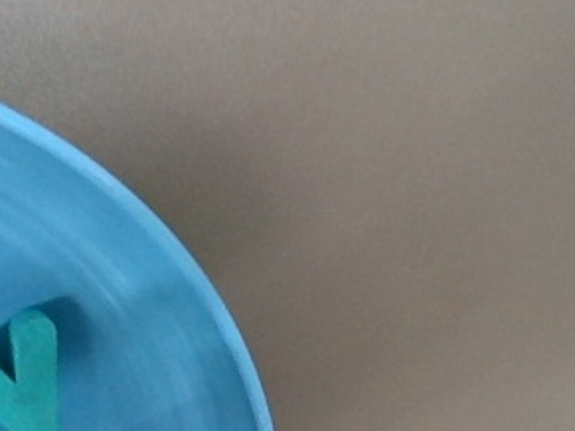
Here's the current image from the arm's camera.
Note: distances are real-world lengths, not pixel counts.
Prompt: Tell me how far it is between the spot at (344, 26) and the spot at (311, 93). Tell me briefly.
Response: ~1.7cm

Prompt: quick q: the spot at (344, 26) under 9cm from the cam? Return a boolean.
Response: False

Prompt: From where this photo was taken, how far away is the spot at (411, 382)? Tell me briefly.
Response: Somewhere near 20.6cm.

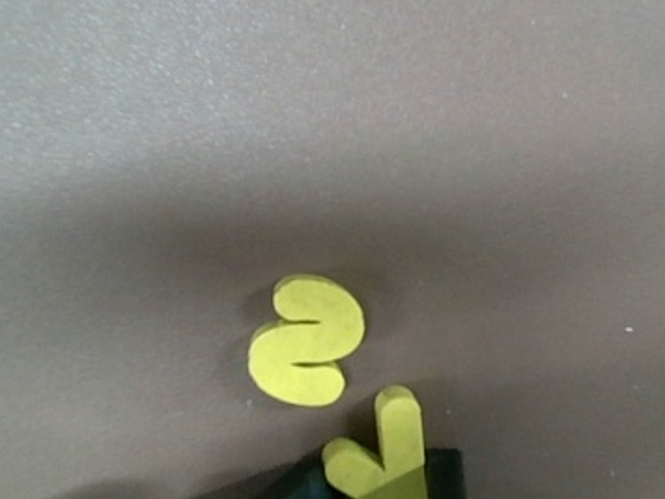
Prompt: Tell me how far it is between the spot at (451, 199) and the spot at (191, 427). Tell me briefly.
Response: ~7.1cm

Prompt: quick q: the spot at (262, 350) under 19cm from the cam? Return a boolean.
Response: True

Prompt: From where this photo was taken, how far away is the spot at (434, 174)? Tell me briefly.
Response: Somewhere near 15.2cm.

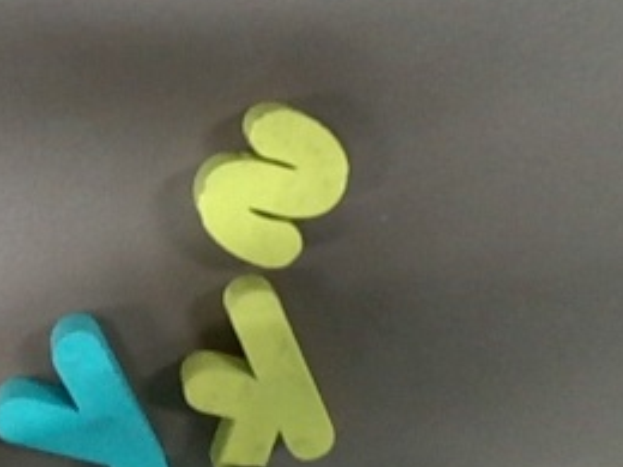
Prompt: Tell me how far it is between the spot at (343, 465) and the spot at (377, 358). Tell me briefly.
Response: ~2.2cm

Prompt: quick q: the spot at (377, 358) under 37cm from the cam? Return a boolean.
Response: True

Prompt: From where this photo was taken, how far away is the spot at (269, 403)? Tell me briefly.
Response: Somewhere near 15.9cm.

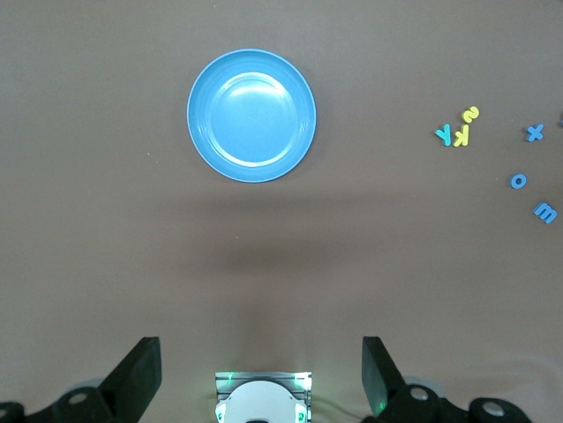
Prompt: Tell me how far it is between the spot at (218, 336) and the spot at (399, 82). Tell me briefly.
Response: ~55.5cm

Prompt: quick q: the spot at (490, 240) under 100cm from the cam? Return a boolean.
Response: True

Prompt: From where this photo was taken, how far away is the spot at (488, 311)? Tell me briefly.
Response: Somewhere near 64.8cm.

